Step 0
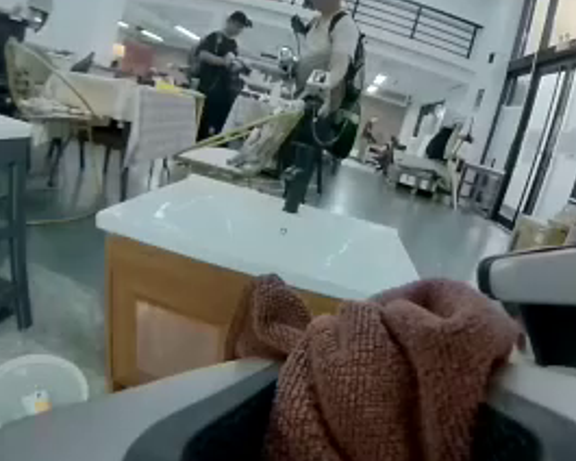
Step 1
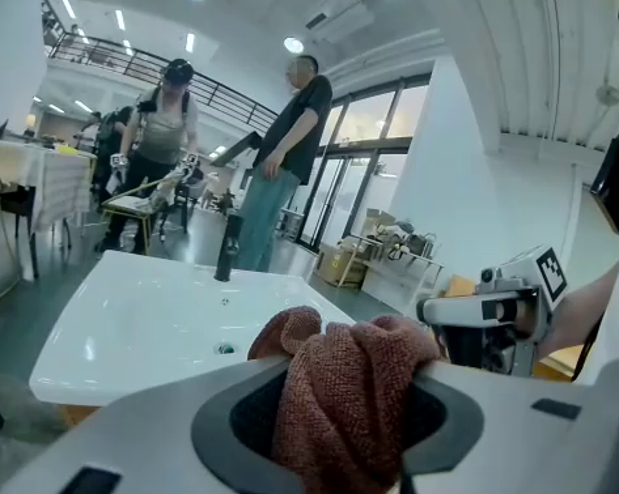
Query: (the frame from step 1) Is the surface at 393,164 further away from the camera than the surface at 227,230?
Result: Yes
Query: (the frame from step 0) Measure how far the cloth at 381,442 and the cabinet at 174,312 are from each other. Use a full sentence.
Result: The actual distance between the cloth at 381,442 and the cabinet at 174,312 is close to 22.1 inches.
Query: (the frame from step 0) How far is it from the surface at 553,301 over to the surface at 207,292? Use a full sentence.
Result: Between the surface at 553,301 and the surface at 207,292, the distance is 19.9 inches.
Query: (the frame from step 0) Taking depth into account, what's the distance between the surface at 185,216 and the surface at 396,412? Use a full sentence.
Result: Between the surface at 185,216 and the surface at 396,412, the distance is 24.6 inches.
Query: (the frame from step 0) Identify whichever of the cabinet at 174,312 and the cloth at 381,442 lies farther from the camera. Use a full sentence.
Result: Of the cabinet at 174,312 and the cloth at 381,442, the one with the larger depth is the cabinet.
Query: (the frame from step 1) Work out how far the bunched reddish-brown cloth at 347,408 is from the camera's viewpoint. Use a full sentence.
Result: The bunched reddish-brown cloth at 347,408 sits 2.8 inches from the camera.
